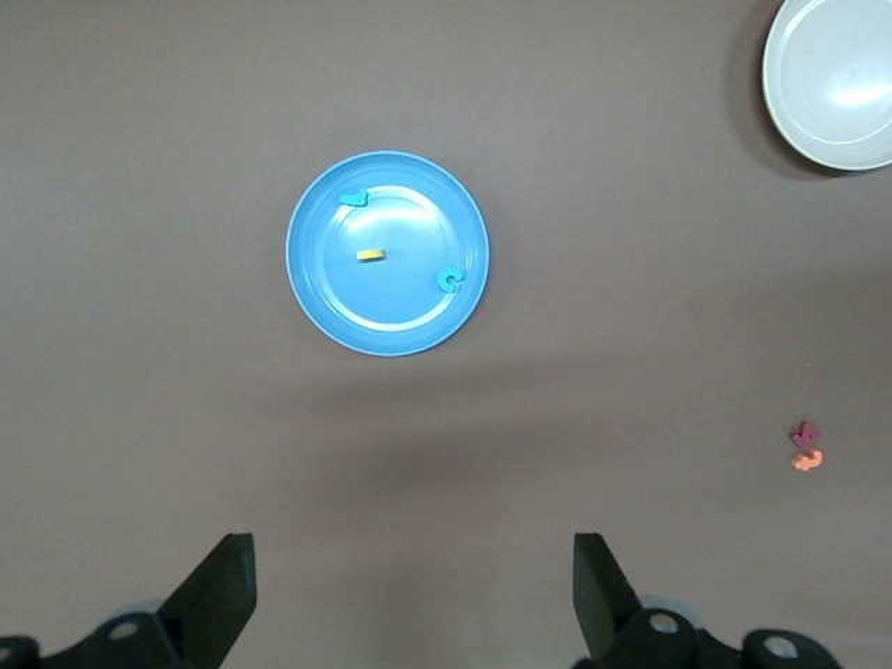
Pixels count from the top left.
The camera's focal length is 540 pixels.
Operator: would the blue plate @ [385, 244] be more than 10 in across
Write 1 for yes and 0 for no.
Robot: 0
